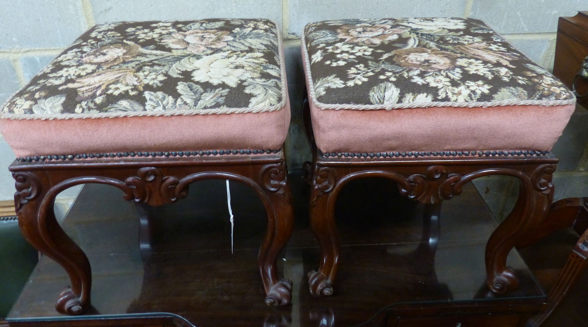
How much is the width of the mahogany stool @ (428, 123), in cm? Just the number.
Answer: 46.0
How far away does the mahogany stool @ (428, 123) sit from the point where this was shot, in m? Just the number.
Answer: 0.865
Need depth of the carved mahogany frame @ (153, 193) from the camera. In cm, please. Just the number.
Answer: 91.5
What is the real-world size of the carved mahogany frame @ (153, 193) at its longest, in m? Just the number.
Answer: 0.422
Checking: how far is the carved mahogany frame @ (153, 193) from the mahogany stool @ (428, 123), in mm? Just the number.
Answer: 435
